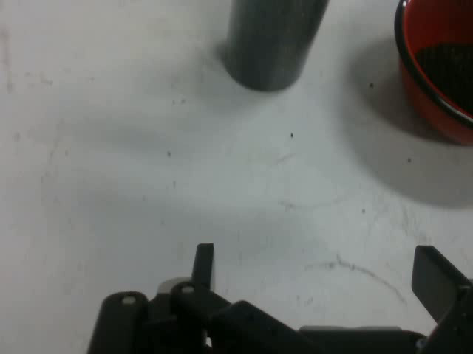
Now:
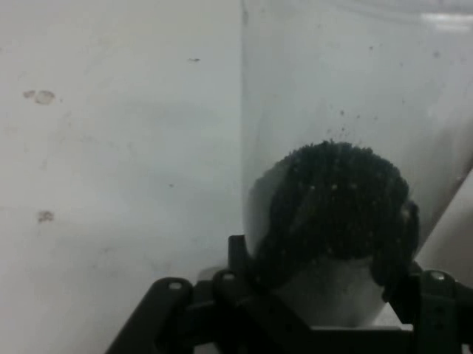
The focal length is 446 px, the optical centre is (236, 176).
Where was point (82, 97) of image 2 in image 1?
out of view
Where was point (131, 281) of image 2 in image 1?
[174, 41]
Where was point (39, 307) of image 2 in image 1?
[120, 44]
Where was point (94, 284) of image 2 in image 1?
[153, 38]
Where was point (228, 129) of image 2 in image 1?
out of view
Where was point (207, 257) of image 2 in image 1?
[221, 36]
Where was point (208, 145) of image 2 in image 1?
out of view
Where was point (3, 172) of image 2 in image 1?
out of view
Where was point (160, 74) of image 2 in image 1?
out of view
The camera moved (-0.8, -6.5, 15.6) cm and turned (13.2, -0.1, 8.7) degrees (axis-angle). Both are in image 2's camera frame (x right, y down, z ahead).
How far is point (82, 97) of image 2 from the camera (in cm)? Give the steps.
Match in image 1: out of view, so can't triangulate
Depth: about 29.0 cm
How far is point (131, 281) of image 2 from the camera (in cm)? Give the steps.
Match in image 1: (174, 41)
Lens distortion: small
Corrected for the turn = (174, 41) rotated by (-13.2, 0.1, -8.7) degrees = (166, 158)
Parallax in y = 158 - 281 = -123 px
Pixels from centre = 158 - 176 = -18 px
Depth = (focal length * move down - pixels from centre * move ahead) / parallax = (446 * (-6.5) - (-18) * 15.6) / (-123) = (-2899 - (-280.8)) / (-123) = -2618.2 / (-123) = 21.3 cm
